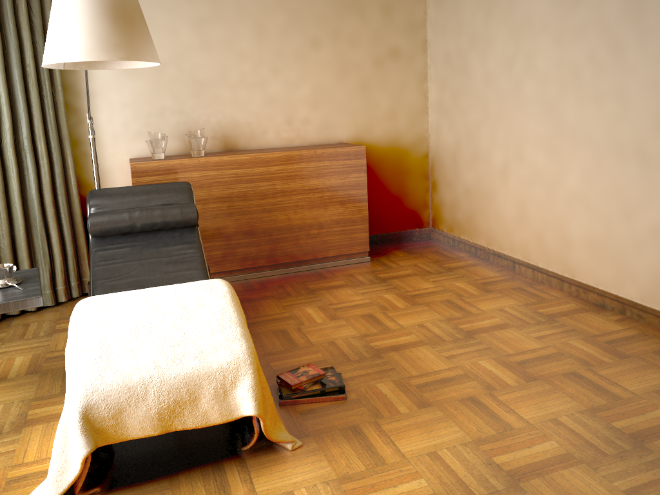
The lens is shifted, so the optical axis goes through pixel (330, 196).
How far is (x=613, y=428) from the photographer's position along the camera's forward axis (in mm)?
2077

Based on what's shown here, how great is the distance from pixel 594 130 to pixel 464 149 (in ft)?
4.33

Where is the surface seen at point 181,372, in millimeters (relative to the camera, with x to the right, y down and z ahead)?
(-495, 587, 1898)

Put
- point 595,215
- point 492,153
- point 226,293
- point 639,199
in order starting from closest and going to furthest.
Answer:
1. point 226,293
2. point 639,199
3. point 595,215
4. point 492,153

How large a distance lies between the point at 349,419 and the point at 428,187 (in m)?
3.03

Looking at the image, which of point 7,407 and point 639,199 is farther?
point 639,199

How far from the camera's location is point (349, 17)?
454cm

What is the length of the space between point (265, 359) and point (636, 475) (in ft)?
5.28

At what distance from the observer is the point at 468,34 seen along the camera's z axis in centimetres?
424

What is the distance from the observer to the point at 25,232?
3.51 m

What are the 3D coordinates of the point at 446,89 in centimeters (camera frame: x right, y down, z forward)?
(94, -86, 459)

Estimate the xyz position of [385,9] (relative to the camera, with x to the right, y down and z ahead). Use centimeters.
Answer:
(45, -152, 463)

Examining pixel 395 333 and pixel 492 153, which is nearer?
pixel 395 333

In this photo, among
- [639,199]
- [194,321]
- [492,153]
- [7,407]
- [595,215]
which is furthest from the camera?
[492,153]

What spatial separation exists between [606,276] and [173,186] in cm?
253

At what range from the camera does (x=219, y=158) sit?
3.90 metres

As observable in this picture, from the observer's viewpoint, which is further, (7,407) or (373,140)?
(373,140)

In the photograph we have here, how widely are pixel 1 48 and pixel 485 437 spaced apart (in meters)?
3.30

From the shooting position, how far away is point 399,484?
1.83 metres

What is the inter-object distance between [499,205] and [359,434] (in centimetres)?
240

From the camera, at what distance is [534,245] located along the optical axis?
3.77 m

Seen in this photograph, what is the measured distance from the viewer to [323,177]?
4.18 metres

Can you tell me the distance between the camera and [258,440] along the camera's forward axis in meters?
2.08
